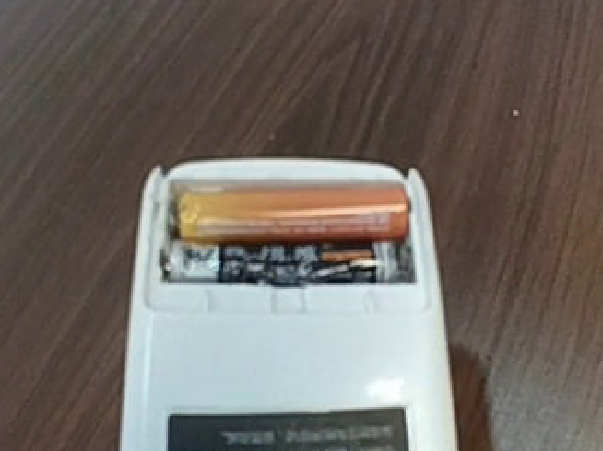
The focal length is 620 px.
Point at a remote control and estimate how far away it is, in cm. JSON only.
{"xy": [286, 387], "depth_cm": 9.4}
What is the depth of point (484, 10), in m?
0.243
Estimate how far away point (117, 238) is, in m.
0.243
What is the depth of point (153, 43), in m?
0.320
